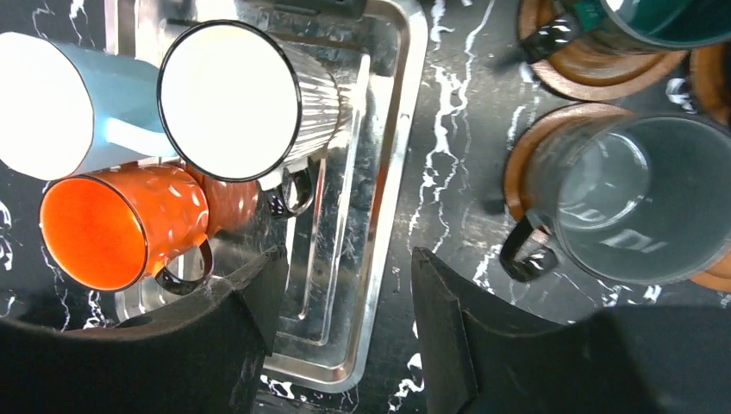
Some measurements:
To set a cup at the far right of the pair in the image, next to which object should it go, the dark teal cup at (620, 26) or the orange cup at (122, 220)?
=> The dark teal cup.
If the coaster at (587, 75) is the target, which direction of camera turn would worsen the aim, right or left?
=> Left.
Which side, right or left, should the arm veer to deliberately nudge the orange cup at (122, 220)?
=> Left.
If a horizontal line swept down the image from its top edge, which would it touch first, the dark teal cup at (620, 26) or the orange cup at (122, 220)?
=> The dark teal cup.
